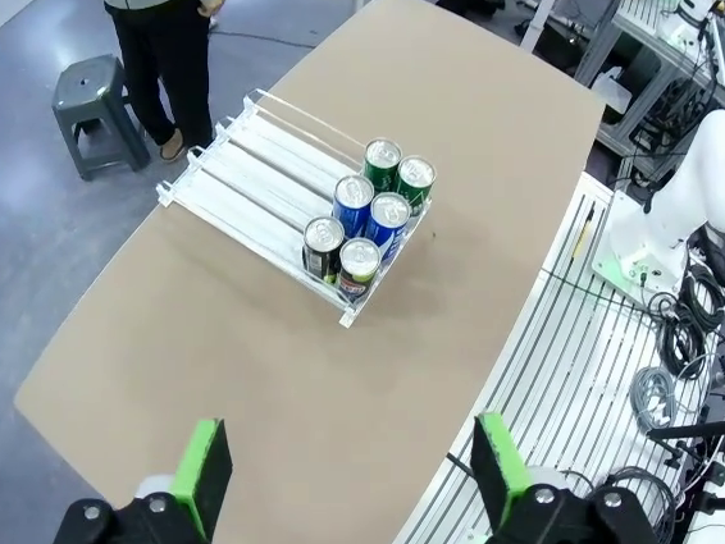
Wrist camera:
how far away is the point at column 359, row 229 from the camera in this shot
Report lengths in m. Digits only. 0.640
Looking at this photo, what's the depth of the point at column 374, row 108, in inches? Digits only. 32.6
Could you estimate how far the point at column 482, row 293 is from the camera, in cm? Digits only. 71.5
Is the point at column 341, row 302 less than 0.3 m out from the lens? Nope
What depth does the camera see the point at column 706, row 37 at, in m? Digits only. 1.353
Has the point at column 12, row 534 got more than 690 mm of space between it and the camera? Yep
